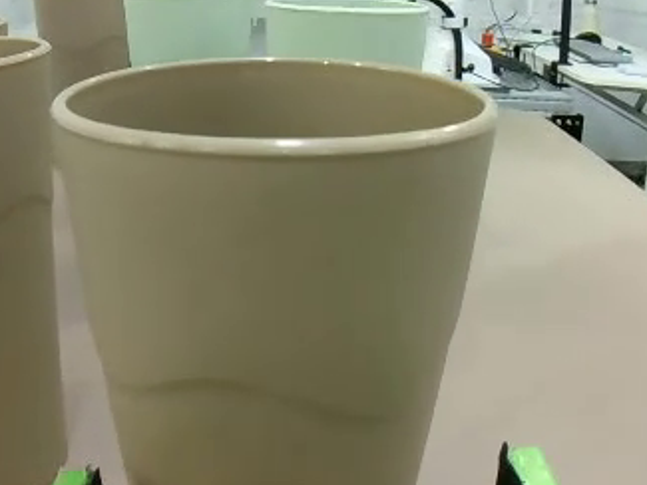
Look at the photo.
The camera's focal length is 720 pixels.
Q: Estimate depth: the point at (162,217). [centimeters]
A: 11 cm
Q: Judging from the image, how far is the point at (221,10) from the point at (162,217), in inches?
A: 14 in
